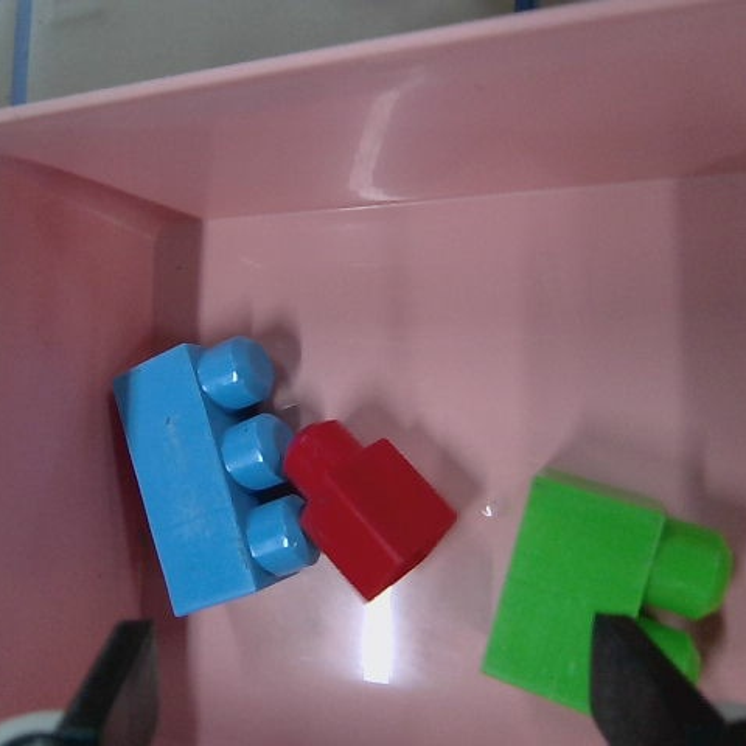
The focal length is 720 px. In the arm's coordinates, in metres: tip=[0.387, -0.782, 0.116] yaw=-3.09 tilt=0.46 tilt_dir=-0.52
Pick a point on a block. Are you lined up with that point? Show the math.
Block: pixel (207, 459)
Spot straight below the gripper: (469, 572)
Offset right in the image ≈ -0.087 m
Offset up in the image ≈ 0.043 m
Image right, in the arm's axes = (cos(yaw), sin(yaw)) = (cos(-3.09), sin(-3.09)) = (-0.999, -0.052)
Image up, in the arm's axes = (-sin(yaw), cos(yaw)) = (0.052, -0.999)
Move = offset right × image right + offset up × image up = -0.087 × (-0.999, -0.052) + 0.043 × (0.052, -0.999) = (0.089, -0.038) m
Target = tip + move = (0.387, -0.782) + (0.089, -0.038) = (0.476, -0.820) m
Distance to move = √(0.089² + (-0.038)²) = 0.097 m
Lined up (within 0.02 m)? 0.097 ≥ 0.02, so no
